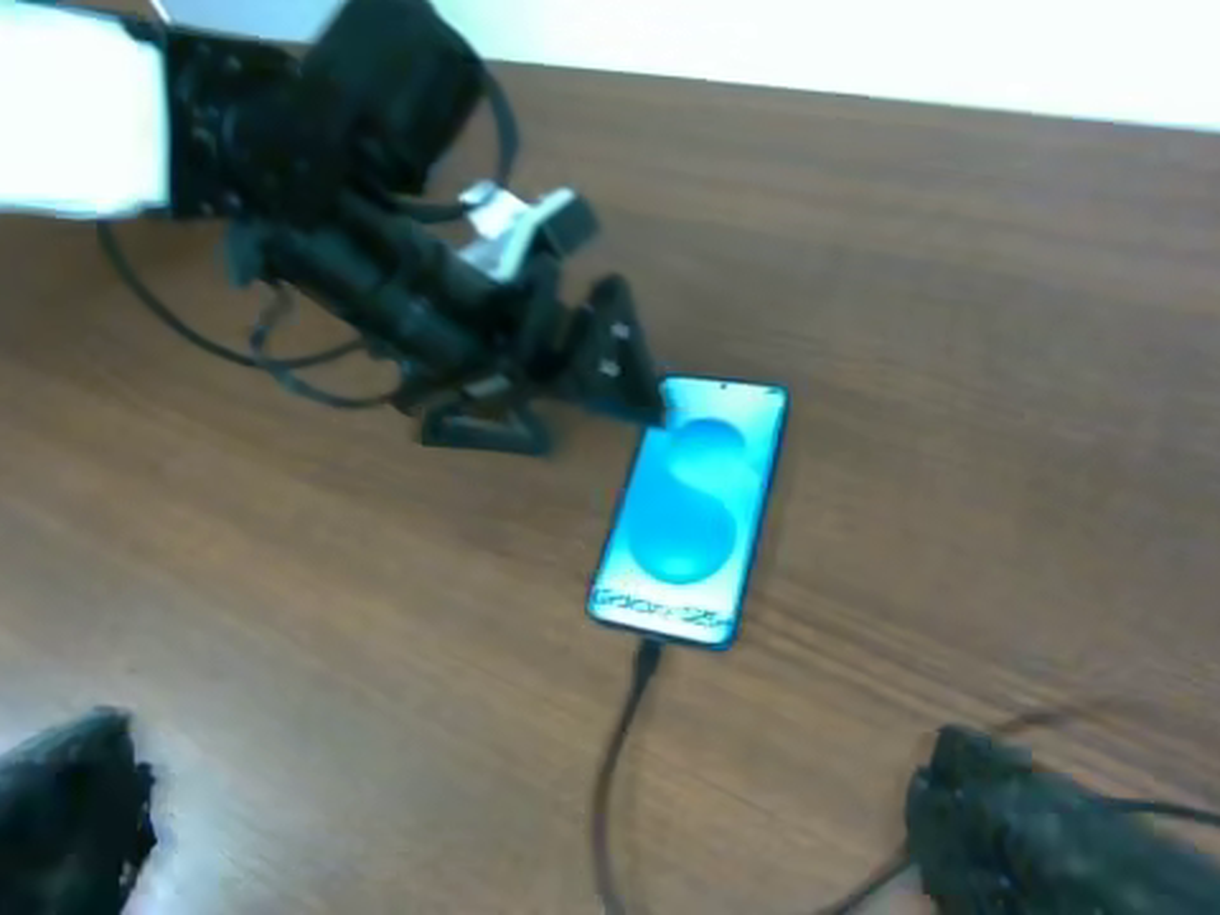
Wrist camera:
The width across the phone at pixel 682,542 works out to 7.5 centimeters.
The photo places the phone at pixel 682,542 at a depth of 43.4 centimeters.
